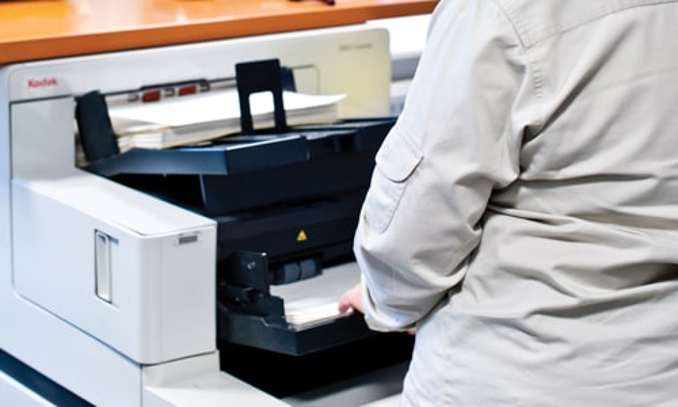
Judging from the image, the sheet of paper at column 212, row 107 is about 1.1 feet long.
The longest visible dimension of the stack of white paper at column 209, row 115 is 1.0 feet.
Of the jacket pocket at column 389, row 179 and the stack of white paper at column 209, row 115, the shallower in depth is the jacket pocket.
